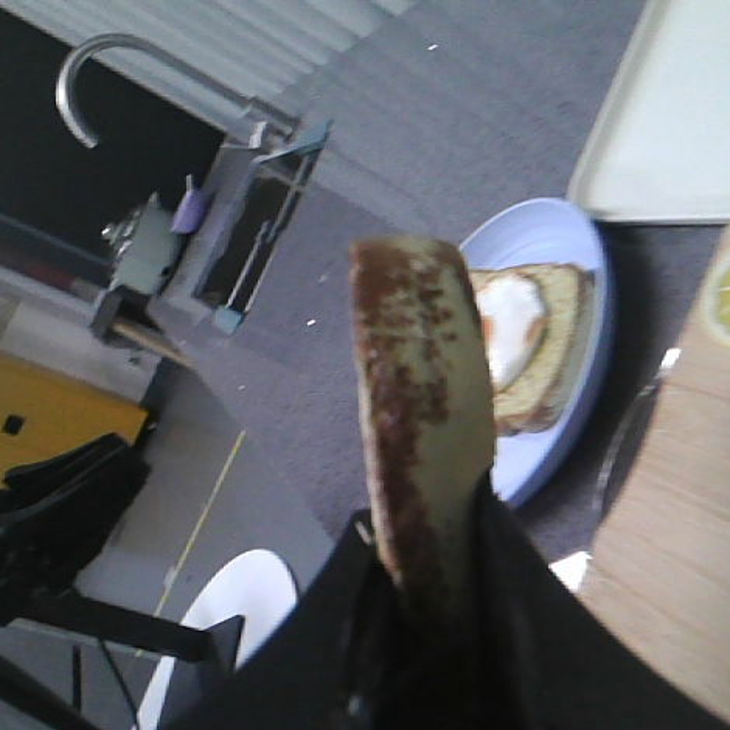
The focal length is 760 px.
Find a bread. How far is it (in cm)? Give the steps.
Position in the image: (424, 384)
Edge pixels: (411, 238), (445, 630)
Apparent size = sqrt((445 - 411)**2 + (630 - 238)**2) = 393 px
Real size ~ 5.5 cm
Depth = focal length * real size / apparent size = 760 * 5.5 / 393 = 10.6 cm
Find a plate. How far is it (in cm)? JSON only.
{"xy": [538, 232], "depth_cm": 49.5}
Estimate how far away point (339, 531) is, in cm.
59.7
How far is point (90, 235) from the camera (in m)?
2.258
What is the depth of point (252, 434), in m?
0.887
